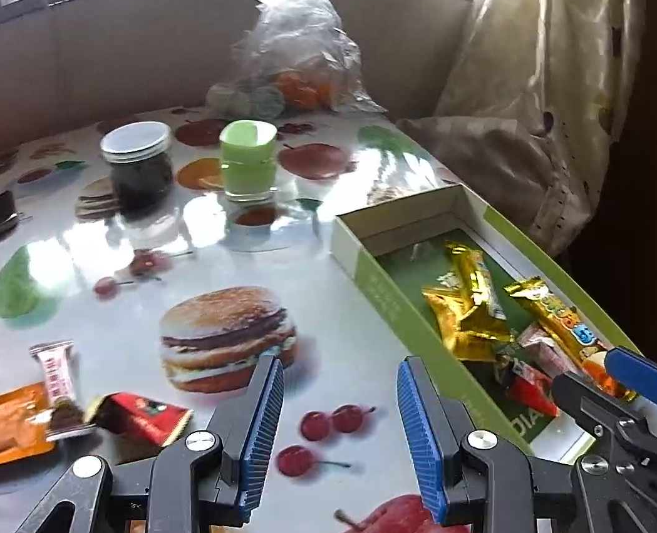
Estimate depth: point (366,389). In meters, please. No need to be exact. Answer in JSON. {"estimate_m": 0.23}
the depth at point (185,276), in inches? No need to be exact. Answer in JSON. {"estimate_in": 11}
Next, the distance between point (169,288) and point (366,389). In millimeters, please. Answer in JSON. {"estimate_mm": 162}
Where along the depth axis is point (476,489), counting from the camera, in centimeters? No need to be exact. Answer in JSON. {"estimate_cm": 7}
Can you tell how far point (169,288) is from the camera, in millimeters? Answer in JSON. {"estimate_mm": 275}
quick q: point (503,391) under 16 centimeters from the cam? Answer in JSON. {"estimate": false}
